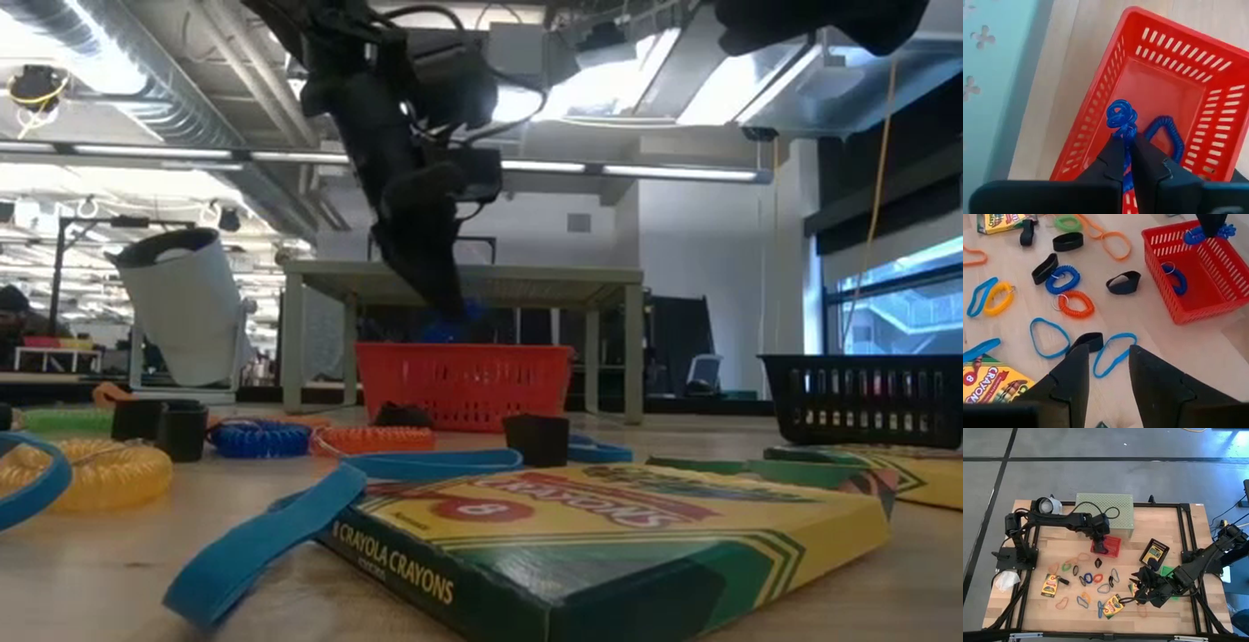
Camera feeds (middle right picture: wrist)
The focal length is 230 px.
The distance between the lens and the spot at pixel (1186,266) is 385 millimetres.
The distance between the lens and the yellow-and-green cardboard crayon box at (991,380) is 274 millimetres.
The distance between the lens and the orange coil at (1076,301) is 346 millimetres.
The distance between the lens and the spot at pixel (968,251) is 392 millimetres.
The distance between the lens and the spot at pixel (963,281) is 360 millimetres.
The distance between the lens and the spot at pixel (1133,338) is 321 millimetres.
